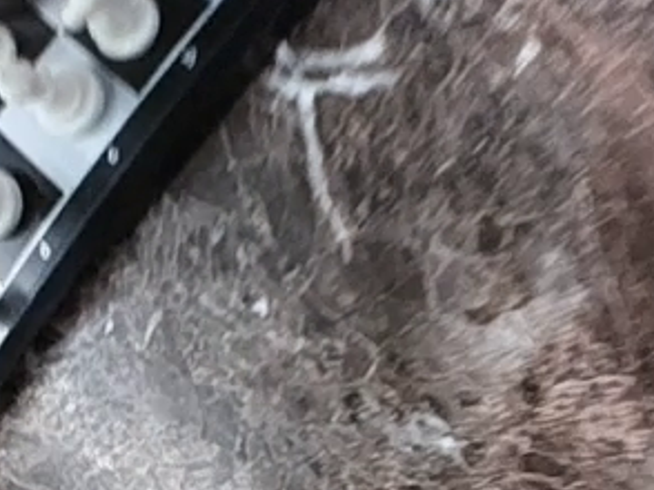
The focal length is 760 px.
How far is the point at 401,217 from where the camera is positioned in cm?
19.5

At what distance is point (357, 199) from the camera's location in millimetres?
197

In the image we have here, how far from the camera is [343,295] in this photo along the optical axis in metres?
0.20

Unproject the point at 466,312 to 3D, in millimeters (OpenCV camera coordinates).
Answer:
(35, 17, 192)

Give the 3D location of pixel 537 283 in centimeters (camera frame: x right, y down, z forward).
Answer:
(5.4, 1.0, 19.0)

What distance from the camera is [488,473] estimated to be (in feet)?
0.63

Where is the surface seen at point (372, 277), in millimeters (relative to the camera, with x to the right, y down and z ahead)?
(12, 8, 196)

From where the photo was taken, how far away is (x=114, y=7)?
0.559 feet

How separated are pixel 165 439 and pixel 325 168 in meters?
0.09

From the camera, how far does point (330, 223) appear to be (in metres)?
0.20

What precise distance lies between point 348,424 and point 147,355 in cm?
5.8

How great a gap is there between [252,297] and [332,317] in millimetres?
22

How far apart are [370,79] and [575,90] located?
2.12 inches

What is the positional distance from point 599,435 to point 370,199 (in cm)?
8.6

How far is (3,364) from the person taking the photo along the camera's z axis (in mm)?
198

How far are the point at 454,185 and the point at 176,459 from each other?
0.11 meters

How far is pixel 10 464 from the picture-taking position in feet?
0.70

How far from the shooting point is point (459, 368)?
0.19m
